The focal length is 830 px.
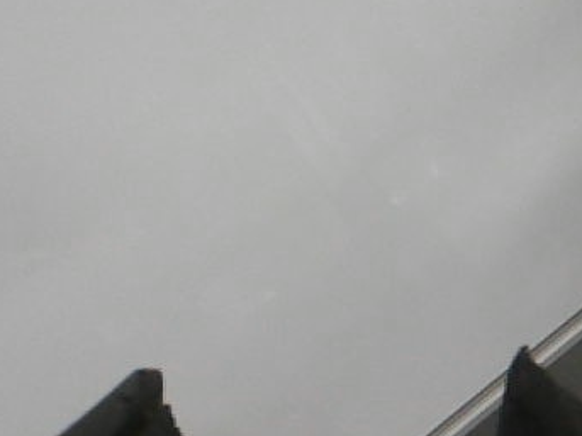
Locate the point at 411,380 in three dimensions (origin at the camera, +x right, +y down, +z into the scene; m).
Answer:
(0.061, 0.082, 0.416)

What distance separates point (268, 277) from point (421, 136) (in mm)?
92

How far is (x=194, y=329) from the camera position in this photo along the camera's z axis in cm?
35.4

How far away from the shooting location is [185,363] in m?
0.358

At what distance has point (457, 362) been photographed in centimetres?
42.6

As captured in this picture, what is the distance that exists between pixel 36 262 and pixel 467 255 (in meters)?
0.200

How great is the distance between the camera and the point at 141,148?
0.317 metres

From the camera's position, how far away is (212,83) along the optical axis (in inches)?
12.60

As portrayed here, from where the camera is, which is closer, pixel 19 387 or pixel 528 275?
pixel 19 387

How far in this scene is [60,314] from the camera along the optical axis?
0.327m

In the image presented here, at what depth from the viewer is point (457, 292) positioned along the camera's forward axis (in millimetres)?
409

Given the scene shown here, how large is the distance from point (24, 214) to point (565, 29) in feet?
0.813

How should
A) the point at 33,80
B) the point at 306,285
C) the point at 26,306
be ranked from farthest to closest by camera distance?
the point at 306,285
the point at 26,306
the point at 33,80

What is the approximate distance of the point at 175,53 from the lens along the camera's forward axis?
1.018 ft

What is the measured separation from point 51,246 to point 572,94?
24.7 centimetres

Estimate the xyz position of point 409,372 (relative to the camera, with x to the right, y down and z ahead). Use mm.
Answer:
(60, 78, 414)

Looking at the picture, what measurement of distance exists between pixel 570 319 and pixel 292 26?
0.238 metres

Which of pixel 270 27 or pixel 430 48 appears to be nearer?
pixel 270 27

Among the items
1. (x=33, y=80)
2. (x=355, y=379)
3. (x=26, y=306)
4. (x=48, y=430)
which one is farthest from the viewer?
(x=355, y=379)

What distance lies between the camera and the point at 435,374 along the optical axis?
1.385 ft

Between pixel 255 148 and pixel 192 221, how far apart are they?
3.9 cm

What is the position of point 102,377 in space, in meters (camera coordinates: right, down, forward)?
(-0.076, 0.065, 0.344)

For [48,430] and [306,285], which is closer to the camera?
[48,430]
